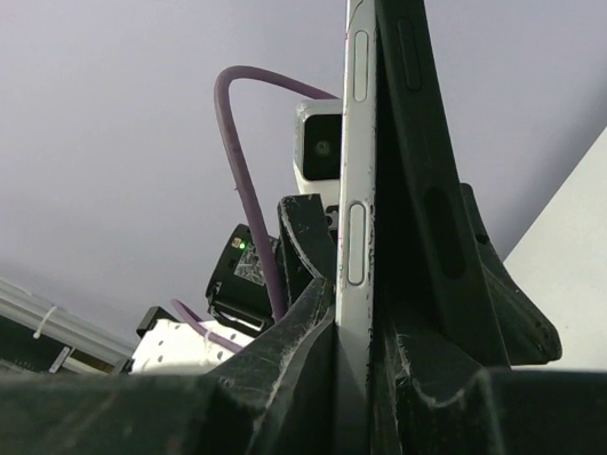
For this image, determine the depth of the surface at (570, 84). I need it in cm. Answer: Somewhere near 68.1 centimeters.
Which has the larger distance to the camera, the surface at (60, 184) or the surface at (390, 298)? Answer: The surface at (60, 184), it's more distant.
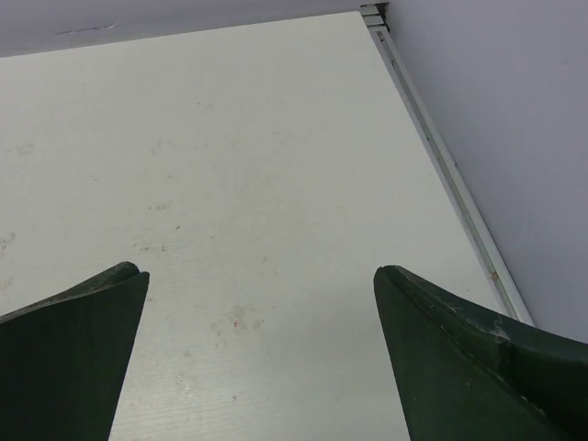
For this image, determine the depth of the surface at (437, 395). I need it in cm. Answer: Somewhere near 10.1 centimeters.
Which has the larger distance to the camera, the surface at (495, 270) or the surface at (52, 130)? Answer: The surface at (52, 130), it's more distant.
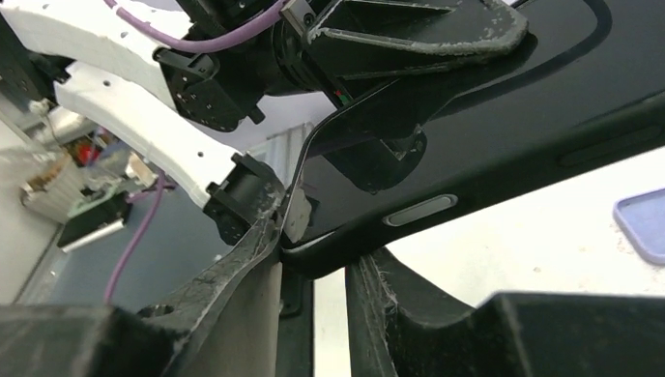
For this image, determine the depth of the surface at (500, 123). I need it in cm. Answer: Somewhere near 10.1 centimeters.
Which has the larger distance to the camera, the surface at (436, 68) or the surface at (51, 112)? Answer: The surface at (51, 112), it's more distant.
